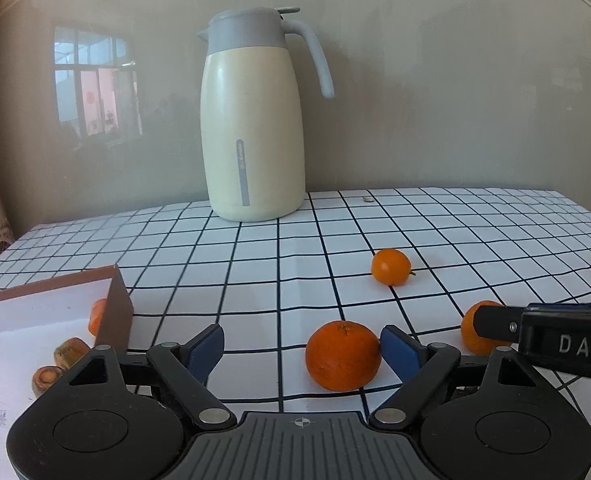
- Say the depth of point (224, 372).
- About 17.1 cm.
- I want to know how far point (312, 397) is from the camera.
- About 15.2 cm.
- Checking: how far is point (187, 308) from my camera right now?
- About 22.8 cm.
- How far does the camera sit from point (251, 218)?
- About 36.4 cm.
